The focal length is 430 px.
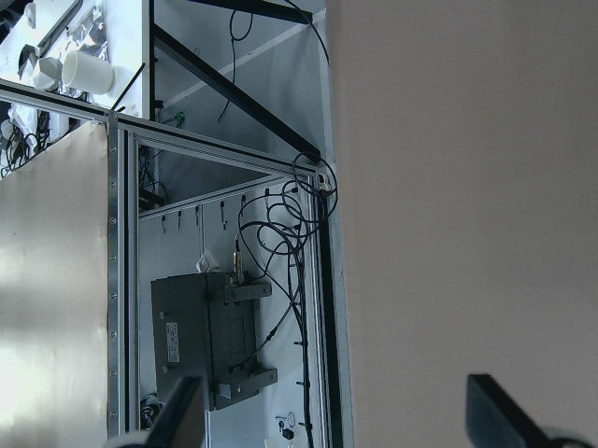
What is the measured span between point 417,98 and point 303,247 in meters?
0.802

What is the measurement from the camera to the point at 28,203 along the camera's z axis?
1.012m

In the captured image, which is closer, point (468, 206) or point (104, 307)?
point (468, 206)

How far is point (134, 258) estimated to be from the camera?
2.576 ft

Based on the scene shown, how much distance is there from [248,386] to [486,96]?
1.013 metres

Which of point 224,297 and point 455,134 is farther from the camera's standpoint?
point 224,297

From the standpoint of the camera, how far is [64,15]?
3.449 feet

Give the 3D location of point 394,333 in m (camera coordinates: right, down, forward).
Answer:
(0.092, 0.104, 0.421)

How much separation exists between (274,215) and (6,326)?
72.1 cm

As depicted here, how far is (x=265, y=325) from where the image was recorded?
1.260m

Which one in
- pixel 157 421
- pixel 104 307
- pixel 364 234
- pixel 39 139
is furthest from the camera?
pixel 39 139

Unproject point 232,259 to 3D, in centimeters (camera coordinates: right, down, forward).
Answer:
(-20.6, 10.0, 133.1)

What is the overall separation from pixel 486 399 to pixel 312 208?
1.069 meters

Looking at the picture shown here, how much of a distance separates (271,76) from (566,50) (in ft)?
3.670

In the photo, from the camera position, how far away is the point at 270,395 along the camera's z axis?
123.6 centimetres

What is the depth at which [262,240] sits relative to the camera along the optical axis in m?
1.272

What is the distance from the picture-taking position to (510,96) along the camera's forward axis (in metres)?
0.368

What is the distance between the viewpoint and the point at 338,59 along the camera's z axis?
46.9 centimetres

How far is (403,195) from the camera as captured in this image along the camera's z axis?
0.422m

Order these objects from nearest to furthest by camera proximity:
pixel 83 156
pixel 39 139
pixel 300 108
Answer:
pixel 83 156 < pixel 39 139 < pixel 300 108

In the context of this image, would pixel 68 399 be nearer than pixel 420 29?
No

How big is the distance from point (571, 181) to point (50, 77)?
110.5 centimetres

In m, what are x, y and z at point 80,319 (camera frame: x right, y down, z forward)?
(-0.404, 0.172, 0.802)
